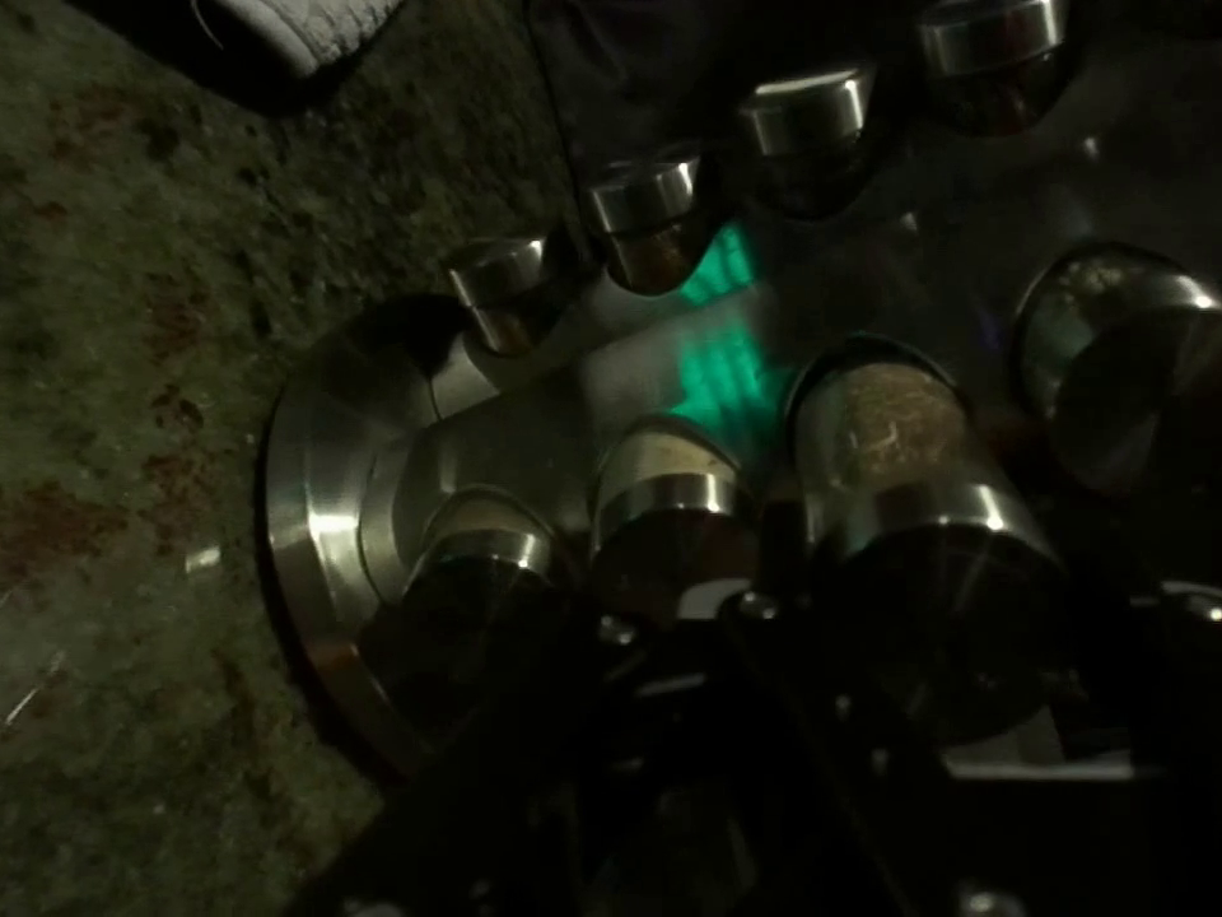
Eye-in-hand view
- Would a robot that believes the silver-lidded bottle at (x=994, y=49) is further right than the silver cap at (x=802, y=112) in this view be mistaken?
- no
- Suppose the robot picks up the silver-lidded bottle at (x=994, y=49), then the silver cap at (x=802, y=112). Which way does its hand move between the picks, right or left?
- left
